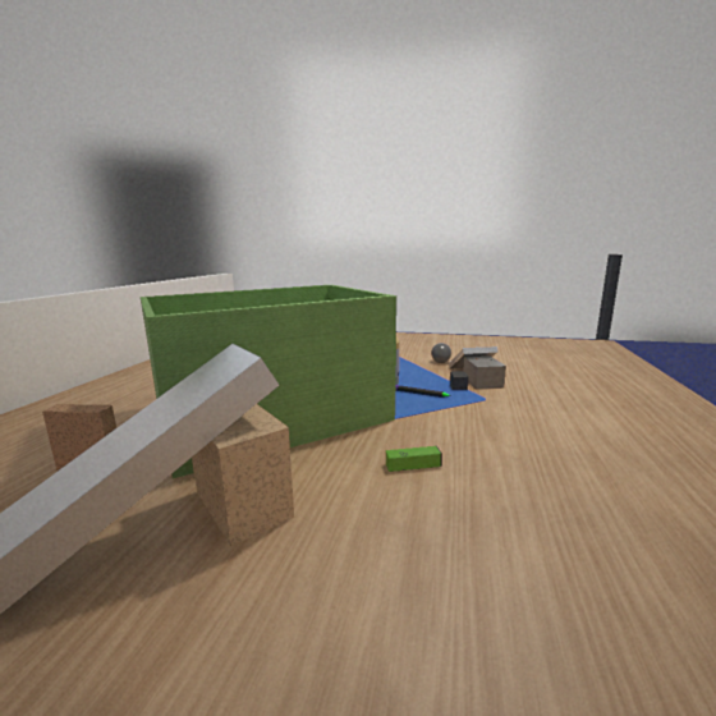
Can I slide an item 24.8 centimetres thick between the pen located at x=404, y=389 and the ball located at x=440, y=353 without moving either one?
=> No
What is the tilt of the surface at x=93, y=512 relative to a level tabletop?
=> ~90 degrees
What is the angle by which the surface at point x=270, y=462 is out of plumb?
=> ~0 degrees
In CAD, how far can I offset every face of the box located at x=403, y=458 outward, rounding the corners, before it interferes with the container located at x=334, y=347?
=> ~8.8 centimetres
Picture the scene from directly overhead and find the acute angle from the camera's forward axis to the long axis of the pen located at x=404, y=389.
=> ~64 degrees
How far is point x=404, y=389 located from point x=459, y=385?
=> ~9.3 centimetres
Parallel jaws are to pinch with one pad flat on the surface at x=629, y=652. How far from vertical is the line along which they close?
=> ~0 degrees
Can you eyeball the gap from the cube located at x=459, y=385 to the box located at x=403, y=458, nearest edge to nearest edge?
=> ~22.7 centimetres
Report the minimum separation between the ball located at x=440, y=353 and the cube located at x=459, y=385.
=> ~12.2 centimetres
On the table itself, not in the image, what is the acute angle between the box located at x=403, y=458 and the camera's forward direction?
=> ~81 degrees
